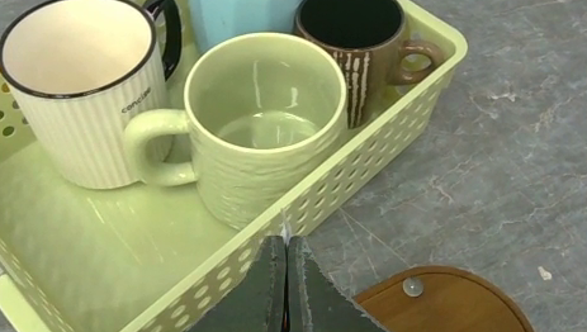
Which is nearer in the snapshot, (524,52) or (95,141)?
(95,141)

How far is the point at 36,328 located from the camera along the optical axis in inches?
9.14

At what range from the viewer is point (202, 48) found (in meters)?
0.385

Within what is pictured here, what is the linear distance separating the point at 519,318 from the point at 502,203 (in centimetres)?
9.6

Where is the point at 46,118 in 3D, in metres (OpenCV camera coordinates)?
(-0.137, -0.026, 0.305)

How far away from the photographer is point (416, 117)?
361 mm

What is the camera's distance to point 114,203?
362 millimetres

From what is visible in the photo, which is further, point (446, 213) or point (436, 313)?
point (446, 213)

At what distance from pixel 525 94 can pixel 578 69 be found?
58 mm

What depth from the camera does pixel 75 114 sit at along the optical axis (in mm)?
300

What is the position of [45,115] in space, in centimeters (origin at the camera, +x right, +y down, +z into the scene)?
(-13.7, -2.7, 30.2)

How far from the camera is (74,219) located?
1.168ft

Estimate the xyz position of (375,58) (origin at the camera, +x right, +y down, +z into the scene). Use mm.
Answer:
(50, -64, 332)

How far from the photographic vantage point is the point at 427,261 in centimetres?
34.5

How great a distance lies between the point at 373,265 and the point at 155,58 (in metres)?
0.181

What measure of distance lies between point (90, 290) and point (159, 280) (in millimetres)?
41

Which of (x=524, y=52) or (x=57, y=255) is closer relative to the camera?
(x=57, y=255)

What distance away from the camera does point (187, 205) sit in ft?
1.188

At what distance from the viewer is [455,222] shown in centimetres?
36.2

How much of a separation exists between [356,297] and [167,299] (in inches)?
4.41

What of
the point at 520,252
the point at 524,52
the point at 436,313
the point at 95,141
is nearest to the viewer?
the point at 436,313

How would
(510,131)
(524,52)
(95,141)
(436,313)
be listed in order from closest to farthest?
1. (436,313)
2. (95,141)
3. (510,131)
4. (524,52)

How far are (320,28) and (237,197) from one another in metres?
0.126
